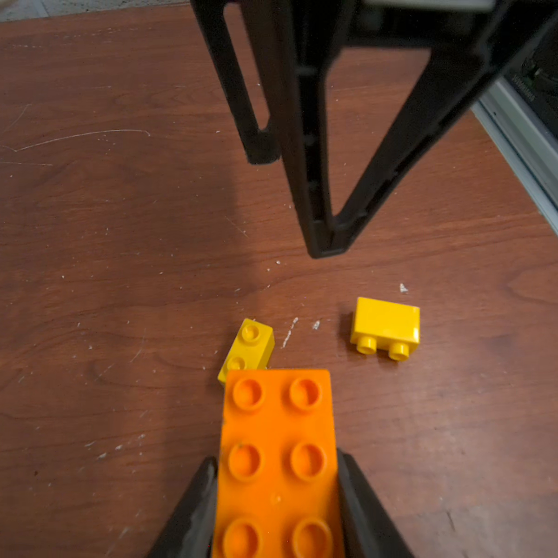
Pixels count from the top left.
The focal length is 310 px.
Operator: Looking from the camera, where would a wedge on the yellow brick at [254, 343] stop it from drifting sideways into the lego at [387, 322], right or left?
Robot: Right.
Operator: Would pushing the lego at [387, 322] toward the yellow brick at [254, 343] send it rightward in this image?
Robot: No.
